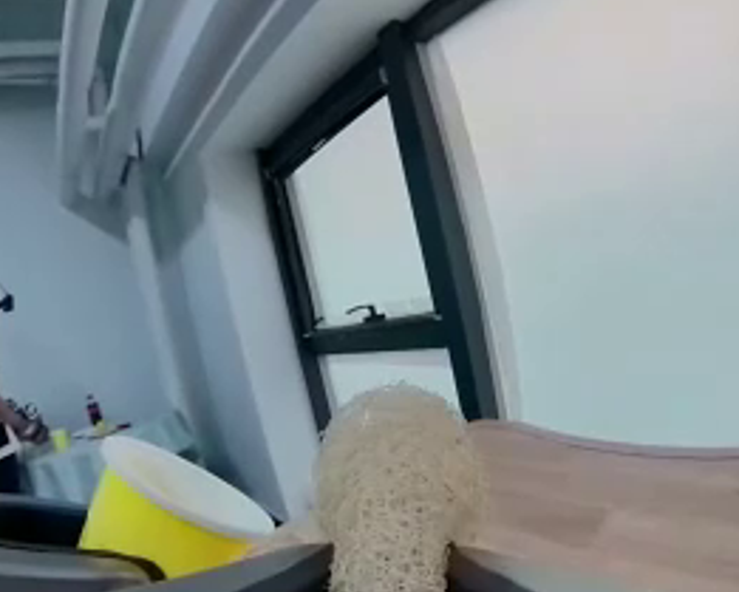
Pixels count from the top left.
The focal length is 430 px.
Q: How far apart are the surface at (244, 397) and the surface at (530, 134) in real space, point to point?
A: about 1.44 m
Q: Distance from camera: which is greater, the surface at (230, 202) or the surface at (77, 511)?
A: the surface at (230, 202)
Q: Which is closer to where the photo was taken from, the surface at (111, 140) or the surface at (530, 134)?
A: the surface at (530, 134)
